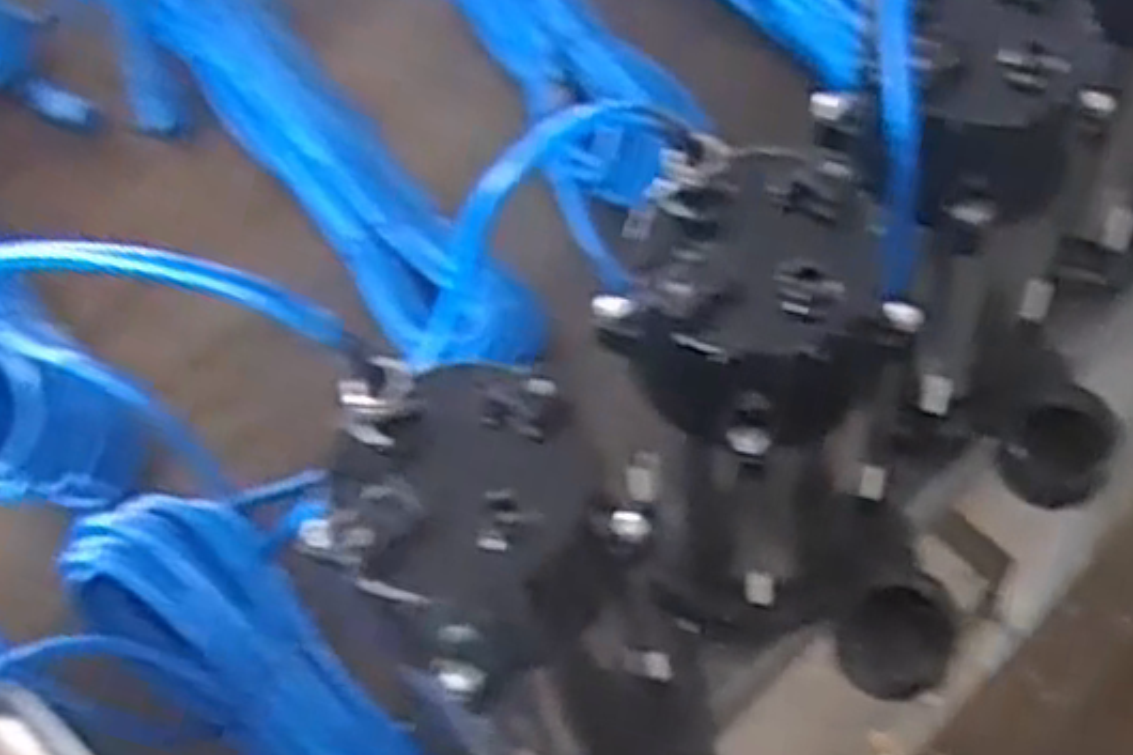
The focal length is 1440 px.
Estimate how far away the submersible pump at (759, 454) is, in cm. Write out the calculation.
Opposite edges: (721, 143), (871, 697)
Real size ≈ 22.7 cm
Size in pixels = √((871 - 721)² + (697 - 143)²) = 574 px
Depth = focal length × real size / size in pixels = 1440 × 22.7 / 574 = 56.9 cm
